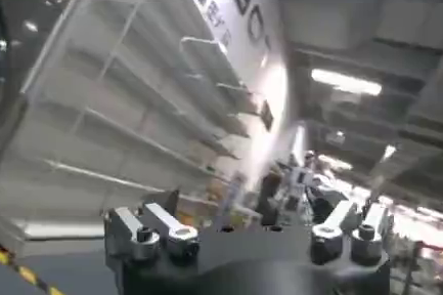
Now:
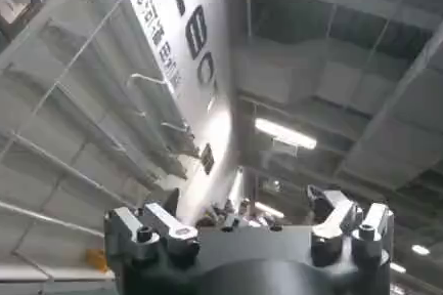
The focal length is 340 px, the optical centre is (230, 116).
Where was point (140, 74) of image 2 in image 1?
[190, 36]
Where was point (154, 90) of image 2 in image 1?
[206, 51]
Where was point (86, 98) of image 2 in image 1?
[143, 67]
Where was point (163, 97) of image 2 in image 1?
[215, 58]
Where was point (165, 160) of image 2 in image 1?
[224, 120]
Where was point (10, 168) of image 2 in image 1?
[86, 139]
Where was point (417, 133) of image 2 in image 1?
out of view
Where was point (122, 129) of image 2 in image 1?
[180, 93]
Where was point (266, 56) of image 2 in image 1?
[318, 1]
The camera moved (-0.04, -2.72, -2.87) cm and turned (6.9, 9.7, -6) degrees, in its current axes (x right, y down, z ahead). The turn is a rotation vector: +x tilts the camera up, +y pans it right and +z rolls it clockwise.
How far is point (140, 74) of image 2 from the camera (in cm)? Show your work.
Match in image 1: (190, 36)
Lens distortion: small
Without the rotation = (190, 36) rotated by (-6.9, -9.7, 6) degrees = (138, 70)
Shift in y = 70 - 74 = -4 px, too small to triangulate
Depth ~ 273.3 cm
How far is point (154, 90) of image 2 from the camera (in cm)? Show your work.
Match in image 1: (206, 51)
Lens distortion: small
Without the rotation = (206, 51) rotated by (-6.9, -9.7, 6) degrees = (153, 86)
Shift in y = 86 - 90 = -4 px, too small to triangulate
Depth ~ 295.3 cm
